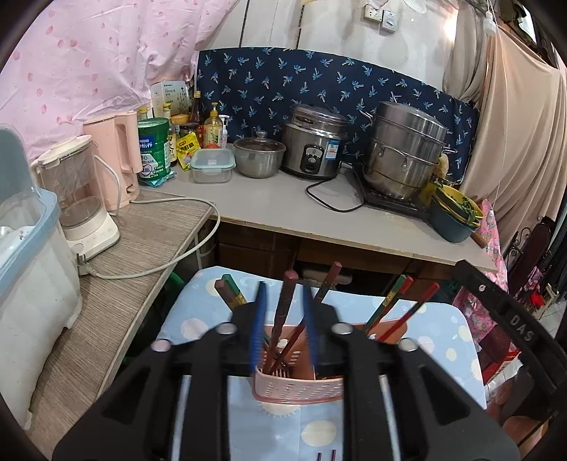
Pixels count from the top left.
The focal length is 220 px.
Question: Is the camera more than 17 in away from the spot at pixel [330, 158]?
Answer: Yes

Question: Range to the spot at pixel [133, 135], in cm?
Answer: The camera is 37.0 cm from the spot at pixel [133, 135].

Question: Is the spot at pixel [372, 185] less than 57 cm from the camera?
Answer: No

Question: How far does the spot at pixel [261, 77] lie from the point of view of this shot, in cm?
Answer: About 81.2 cm.

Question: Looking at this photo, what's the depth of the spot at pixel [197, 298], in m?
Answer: 0.380 m.

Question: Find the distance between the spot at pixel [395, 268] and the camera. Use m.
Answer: About 0.725 m from the camera.

